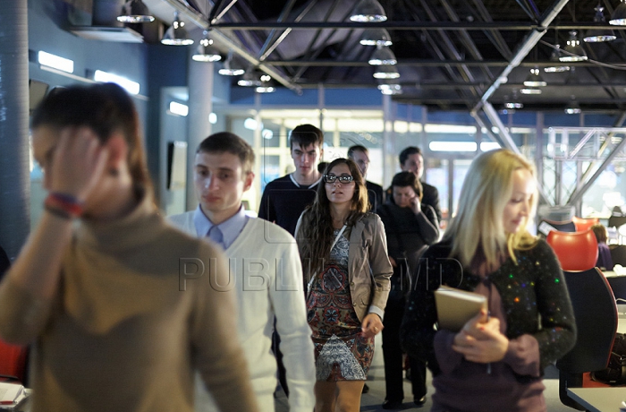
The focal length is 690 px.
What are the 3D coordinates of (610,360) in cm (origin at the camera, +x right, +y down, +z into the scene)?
(153, 79, 355)

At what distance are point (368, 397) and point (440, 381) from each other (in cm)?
332

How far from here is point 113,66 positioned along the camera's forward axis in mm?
10221

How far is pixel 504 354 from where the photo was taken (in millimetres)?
1631

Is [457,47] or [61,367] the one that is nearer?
[61,367]

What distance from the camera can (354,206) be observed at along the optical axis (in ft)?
10.0

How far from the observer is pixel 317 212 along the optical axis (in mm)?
3025

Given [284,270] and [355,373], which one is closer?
[284,270]

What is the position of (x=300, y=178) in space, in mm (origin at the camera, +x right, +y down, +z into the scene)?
(-56, -126, 3190)

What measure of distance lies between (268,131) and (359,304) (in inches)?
32.7

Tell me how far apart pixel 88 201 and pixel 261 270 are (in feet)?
2.46

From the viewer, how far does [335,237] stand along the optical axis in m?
2.99

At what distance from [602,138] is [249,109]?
10127 millimetres

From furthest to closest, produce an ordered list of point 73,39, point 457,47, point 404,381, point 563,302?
point 457,47, point 73,39, point 404,381, point 563,302

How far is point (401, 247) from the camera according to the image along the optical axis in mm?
4475

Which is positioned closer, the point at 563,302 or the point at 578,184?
the point at 563,302

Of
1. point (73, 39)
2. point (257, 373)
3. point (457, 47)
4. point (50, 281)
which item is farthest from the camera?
point (457, 47)

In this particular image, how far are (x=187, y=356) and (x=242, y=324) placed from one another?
1.61 ft

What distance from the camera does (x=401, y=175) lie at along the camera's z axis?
173 inches

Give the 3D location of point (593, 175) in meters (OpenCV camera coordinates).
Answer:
(6.96, -0.77, 17.13)

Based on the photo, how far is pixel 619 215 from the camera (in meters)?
11.8

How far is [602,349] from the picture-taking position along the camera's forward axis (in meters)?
3.41

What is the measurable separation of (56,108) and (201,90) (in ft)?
38.6
